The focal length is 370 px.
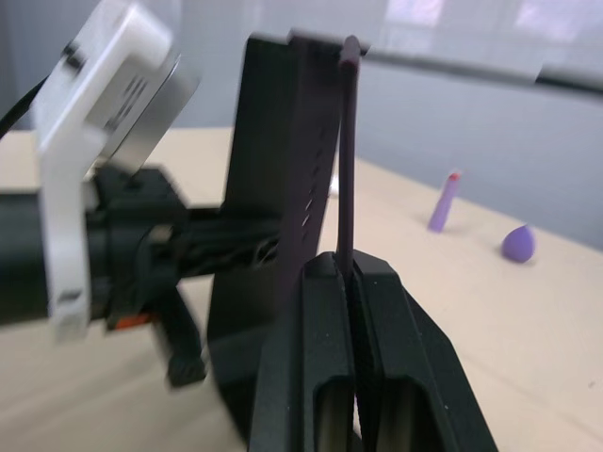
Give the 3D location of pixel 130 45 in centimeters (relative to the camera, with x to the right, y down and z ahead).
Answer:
(-4.6, -4.9, 10.0)

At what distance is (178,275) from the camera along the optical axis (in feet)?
0.456

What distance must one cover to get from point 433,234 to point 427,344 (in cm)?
42.3

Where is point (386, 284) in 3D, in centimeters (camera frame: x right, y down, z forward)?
(1.7, 1.2, 7.3)

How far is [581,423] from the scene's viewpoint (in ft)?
0.744

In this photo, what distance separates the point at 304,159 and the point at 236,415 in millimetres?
129

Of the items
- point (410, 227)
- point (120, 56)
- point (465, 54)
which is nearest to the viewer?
point (120, 56)

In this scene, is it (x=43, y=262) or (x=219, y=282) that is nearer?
(x=43, y=262)

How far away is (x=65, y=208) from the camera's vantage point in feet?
0.357

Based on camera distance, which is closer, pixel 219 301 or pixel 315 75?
pixel 315 75

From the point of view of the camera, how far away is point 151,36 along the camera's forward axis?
10.3 centimetres

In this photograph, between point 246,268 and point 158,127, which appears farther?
point 246,268

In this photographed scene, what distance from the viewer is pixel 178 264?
0.138 meters

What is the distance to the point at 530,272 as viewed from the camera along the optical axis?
0.417 meters

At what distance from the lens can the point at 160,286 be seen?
134 mm

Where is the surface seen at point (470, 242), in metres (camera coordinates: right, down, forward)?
(0.216, 0.023, 0.463)

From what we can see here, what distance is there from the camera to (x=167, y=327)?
0.436ft

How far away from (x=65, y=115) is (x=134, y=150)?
2.6 cm

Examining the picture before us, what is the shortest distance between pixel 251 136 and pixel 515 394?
238 millimetres

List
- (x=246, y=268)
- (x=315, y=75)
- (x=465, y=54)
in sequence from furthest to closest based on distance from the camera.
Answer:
(x=465, y=54), (x=246, y=268), (x=315, y=75)

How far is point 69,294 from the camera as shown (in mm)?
114

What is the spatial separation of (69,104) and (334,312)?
91mm
